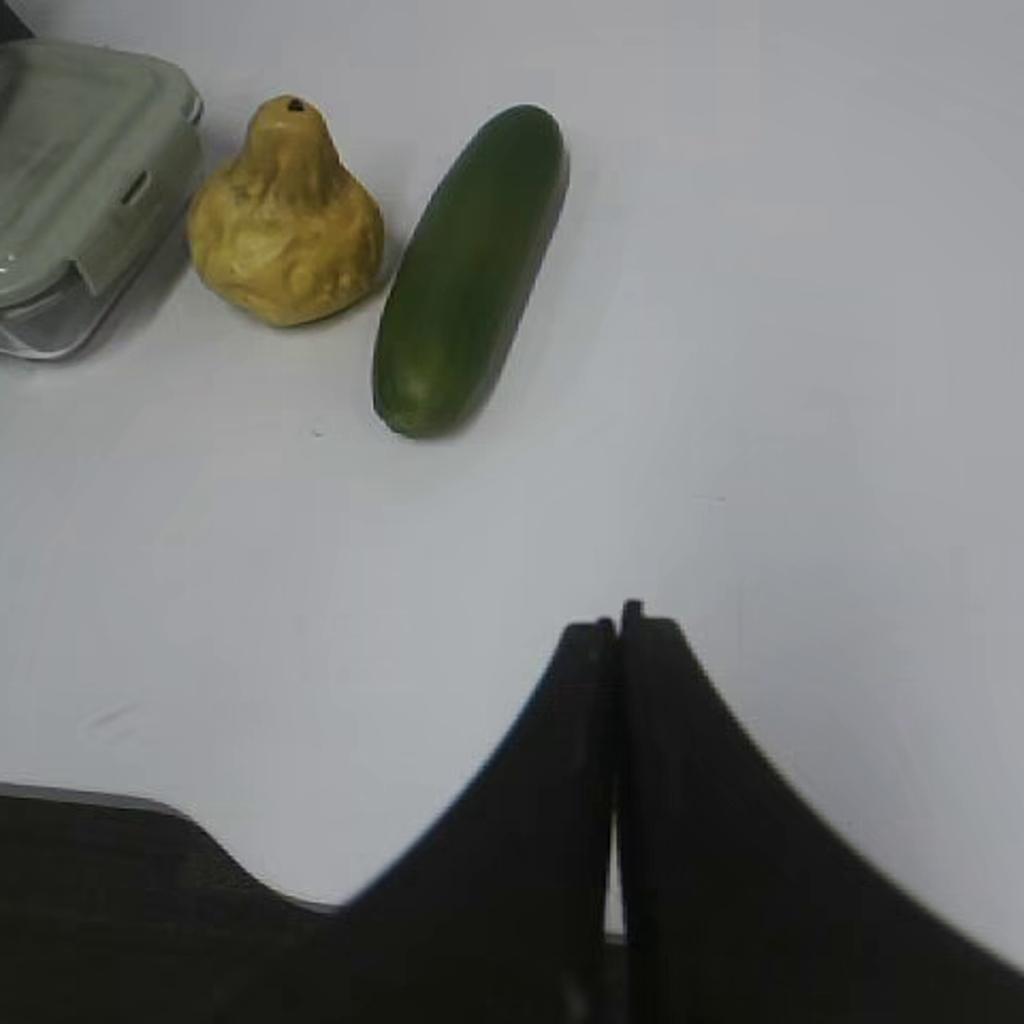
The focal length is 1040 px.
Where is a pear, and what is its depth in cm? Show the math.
Location: (286, 214)
Endpoints: (198, 275), (353, 176)
Size in pixels = √((353 - 198)² + (275 - 176)²) = 184 px
Real size ≈ 7.1 cm
Distance from the camera = focal length × real size / size in pixels = 1040 × 7.1 / 184 = 40.1 cm
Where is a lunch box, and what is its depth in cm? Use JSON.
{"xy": [52, 180], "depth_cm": 40.2}
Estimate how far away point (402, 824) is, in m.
0.330
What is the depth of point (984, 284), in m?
0.456
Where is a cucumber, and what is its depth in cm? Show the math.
Location: (472, 265)
Endpoints: (407, 247), (529, 293)
Size in pixels = √((529 - 407)² + (293 - 247)²) = 130 px
Real size ≈ 5.3 cm
Distance from the camera = focal length × real size / size in pixels = 1040 × 5.3 / 130 = 42.4 cm
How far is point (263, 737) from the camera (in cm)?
34.5
